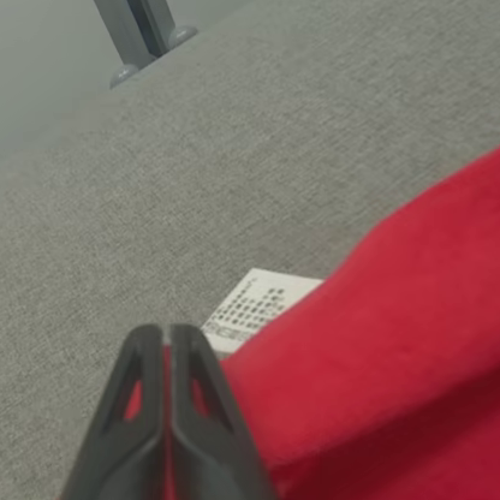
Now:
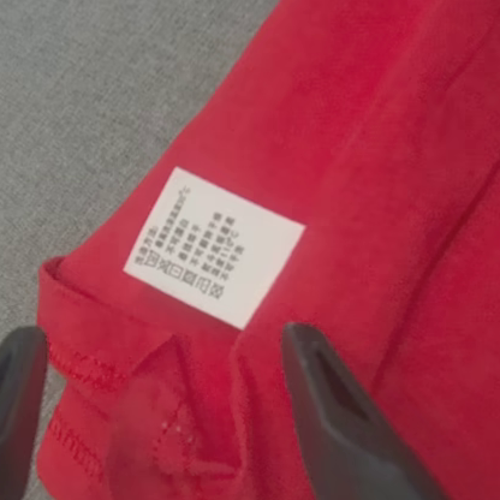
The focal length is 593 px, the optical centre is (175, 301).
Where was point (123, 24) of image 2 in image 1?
[326, 199]
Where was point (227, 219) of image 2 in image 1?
moved
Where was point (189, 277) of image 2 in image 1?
moved
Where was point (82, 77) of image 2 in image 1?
[271, 236]
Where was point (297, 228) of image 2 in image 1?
moved
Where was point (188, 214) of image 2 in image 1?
moved
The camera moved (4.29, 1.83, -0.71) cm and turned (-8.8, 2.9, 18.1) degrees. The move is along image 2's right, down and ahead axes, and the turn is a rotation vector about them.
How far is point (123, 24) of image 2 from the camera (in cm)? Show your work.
Match in image 1: (326, 199)
Lens distortion: small
Corrected for the turn = (326, 199) rotated by (8.8, -2.9, -18.1) degrees = (246, 66)
Parallax in x = 246 − 123 = 123 px
Pixels from centre = 246 − 175 = 71 px
Depth = (focal length × move right − pixels from centre × move ahead) / parallax = (593 × 4.29 − 71 × (-0.71)) / 123 = (2543.97 − (-50.41)) / 123 = 2594.38 / 123 = 21.1 cm
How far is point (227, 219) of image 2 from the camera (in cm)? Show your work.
Match in image 1: it moved, so can't triangulate
Estimated depth ≈ 12.5 cm
